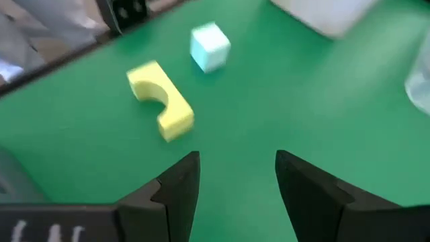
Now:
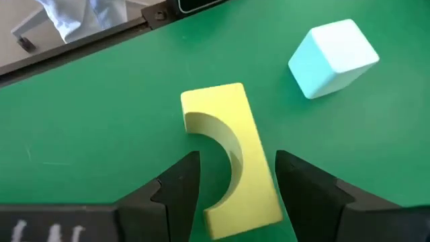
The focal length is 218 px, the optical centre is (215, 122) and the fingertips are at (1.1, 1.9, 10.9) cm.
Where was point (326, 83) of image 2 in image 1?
[208, 60]
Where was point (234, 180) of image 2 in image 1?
[166, 107]
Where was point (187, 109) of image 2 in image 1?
[133, 80]
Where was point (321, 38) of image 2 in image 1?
[196, 34]
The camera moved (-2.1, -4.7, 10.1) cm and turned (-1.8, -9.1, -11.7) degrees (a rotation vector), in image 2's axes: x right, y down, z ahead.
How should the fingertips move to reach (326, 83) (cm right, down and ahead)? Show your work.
Match in image 1: (208, 60)
Lens distortion: small
Corrected for the turn = (208, 60) rotated by (1.8, 9.1, 11.7) degrees = (256, 55)
Shift in x = 256 - 326 = -70 px
Pixels from centre = 256 - 215 = 41 px
Depth = (focal length × move right - pixels from centre × move ahead) / shift = (218 × (-2.1) - 41 × 10.1) / (-70) = (-457.8 - 414.1) / (-70) = -871.9 / (-70) = 12.5 cm
Right of the camera = (x - centre x) × depth / focal length = (326 - 215) × 12.5 / 218 = 6.4 cm
Down from the camera = (y - centre y) × depth / focal length = (83 - 122) × 12.5 / 218 = -2.2 cm
From the fingertips = (right, down, depth) - fingertips = (6.4, -2.2, 12.5) - (1.1, 1.9, 10.9) = (5.3, -4.1, 1.6) cm
If I closed now, would that point be between the fingertips? no
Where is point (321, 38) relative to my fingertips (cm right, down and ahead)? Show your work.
Match in image 1: (196, 34)
Lens distortion: small
Corrected for the turn = (196, 34) rotated by (1.8, 9.1, 11.7) degrees = (250, 27)
Shift in x = 250 - 321 = -71 px
Pixels from centre = 250 - 215 = 35 px
Depth = (focal length × move right - pixels from centre × move ahead) / shift = (218 × (-2.1) - 35 × 10.1) / (-71) = (-457.8 - 353.5) / (-71) = -811.3 / (-71) = 11.4 cm
Right of the camera = (x - centre x) × depth / focal length = (321 - 215) × 11.4 / 218 = 5.5 cm
Down from the camera = (y - centre y) × depth / focal length = (38 - 122) × 11.4 / 218 = -4.4 cm
From the fingertips = (right, down, depth) - fingertips = (5.5, -4.4, 11.4) - (1.1, 1.9, 10.9) = (4.4, -6.3, 0.5) cm
If I closed now, would that point be between the fingertips? no
